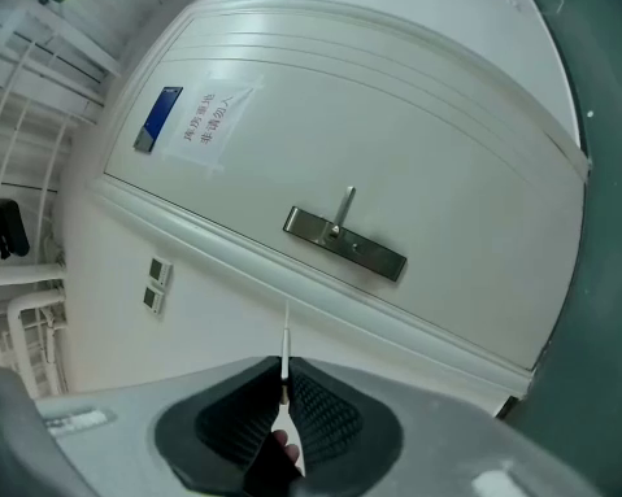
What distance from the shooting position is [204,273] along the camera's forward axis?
517 millimetres

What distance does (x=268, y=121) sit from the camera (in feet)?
1.66

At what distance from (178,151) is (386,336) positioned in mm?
837

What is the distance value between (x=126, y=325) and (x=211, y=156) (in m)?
0.71

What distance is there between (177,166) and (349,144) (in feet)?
1.74

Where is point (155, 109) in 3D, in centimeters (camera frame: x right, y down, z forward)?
(-56.5, -53.8, 51.5)

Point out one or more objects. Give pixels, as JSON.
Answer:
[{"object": "key", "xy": [285, 348]}]

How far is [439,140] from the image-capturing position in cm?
48.6

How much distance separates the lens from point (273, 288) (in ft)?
1.61

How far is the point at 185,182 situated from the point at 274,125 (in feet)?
1.06

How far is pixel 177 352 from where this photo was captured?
1.736ft

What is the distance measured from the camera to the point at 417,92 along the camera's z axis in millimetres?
482

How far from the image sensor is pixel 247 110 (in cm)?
50.6

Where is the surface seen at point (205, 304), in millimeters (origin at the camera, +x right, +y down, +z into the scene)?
(-311, 167, 520)

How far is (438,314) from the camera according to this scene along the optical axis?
0.50 meters
